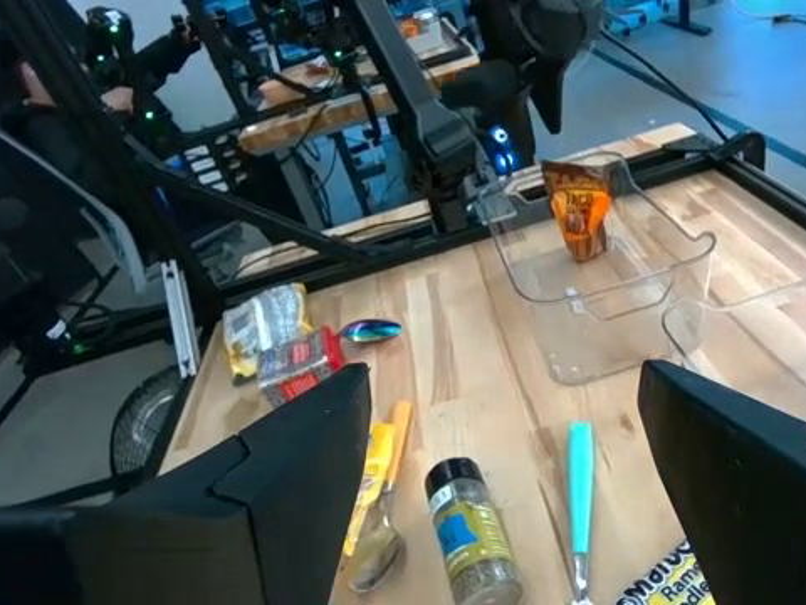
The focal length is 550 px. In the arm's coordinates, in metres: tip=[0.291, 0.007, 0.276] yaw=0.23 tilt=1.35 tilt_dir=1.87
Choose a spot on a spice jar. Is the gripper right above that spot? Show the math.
Spice jar: at (481, 570)
Spot straight below the gripper: below the picture
Error right in the picture ≈ -0.075 m
Error up in the picture ≈ 0.108 m
Picture right, in the arm's axes = (cos(yaw), sin(yaw)) = (cos(0.23), sin(0.23)) = (0.974, 0.228)
Picture up, in the arm's axes = (-sin(yaw), cos(yaw)) = (-0.228, 0.974)
Move = error right * picture right + error up * picture up = -0.075 * (0.974, 0.228) + 0.108 * (-0.228, 0.974) = (-0.098, 0.088) m
New position = tip + move = (0.291, 0.007) + (-0.098, 0.088) = (0.193, 0.095) m
Distance to move = sqrt((-0.098)^2 + 0.088^2) = 0.132 m
Lined up (within 0.02 m)? 0.132 >= 0.02, so no
